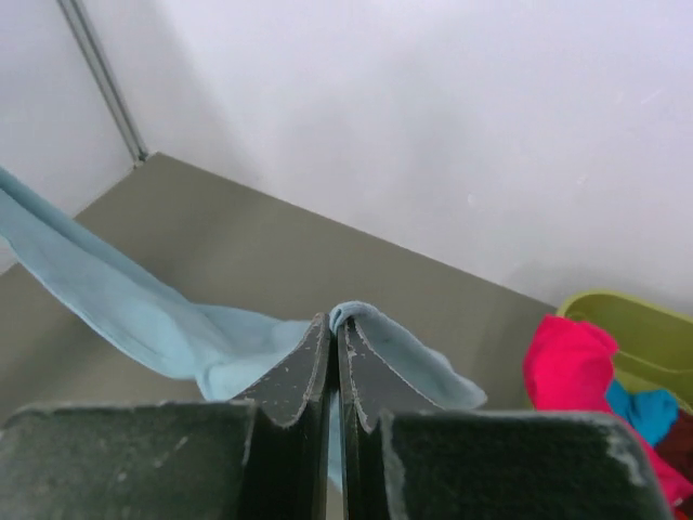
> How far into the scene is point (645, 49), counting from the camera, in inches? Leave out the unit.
16.8
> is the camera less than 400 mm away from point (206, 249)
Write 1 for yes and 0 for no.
0
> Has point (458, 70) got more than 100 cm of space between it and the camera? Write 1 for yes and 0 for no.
0
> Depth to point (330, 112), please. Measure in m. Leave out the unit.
0.674
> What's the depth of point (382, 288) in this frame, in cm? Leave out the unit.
76.7
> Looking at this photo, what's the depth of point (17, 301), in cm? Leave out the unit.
73.8
